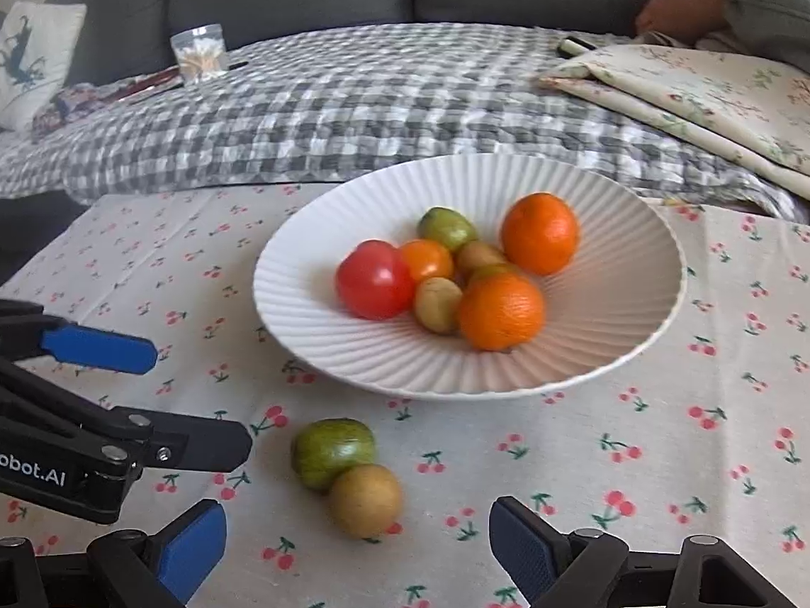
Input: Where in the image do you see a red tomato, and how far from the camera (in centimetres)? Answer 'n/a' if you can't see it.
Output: (373, 280), 24.2 cm
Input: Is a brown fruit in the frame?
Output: Yes
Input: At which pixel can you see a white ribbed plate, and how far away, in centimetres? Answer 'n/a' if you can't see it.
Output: (628, 330), 19.5 cm
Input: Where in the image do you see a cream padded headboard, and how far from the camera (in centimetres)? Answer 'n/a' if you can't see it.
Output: n/a
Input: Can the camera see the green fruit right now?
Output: Yes
